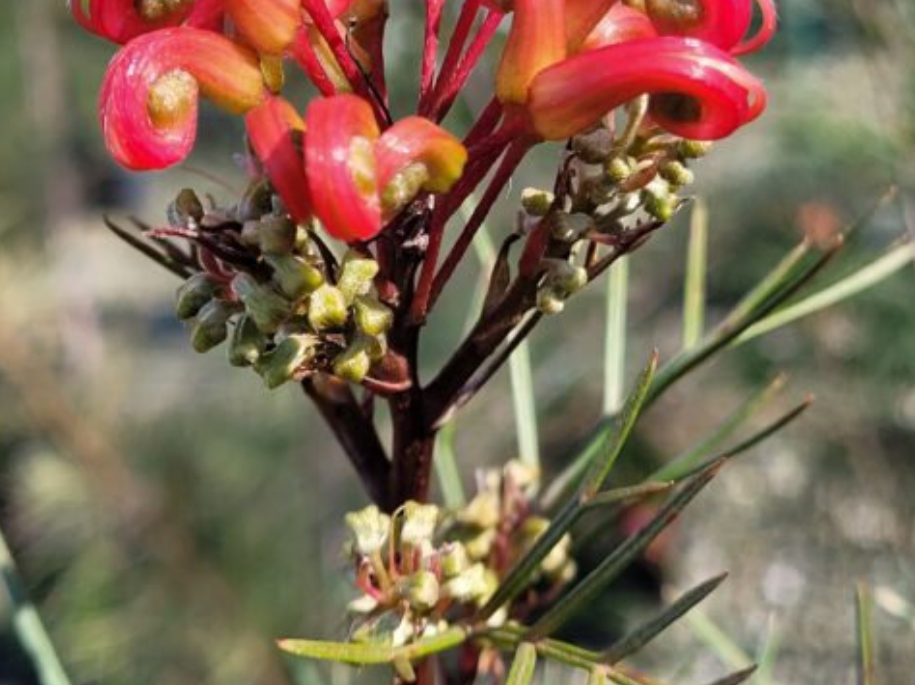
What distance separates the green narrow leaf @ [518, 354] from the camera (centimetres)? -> I'd say 12.9 cm.
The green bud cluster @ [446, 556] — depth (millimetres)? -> Roughly 109 mm.
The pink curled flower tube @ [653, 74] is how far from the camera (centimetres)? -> About 9.8 cm.
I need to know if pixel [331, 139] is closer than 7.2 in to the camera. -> yes
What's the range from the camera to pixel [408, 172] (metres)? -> Looks like 0.098 m.
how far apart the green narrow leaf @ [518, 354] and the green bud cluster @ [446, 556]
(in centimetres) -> Close to 2.3 cm.
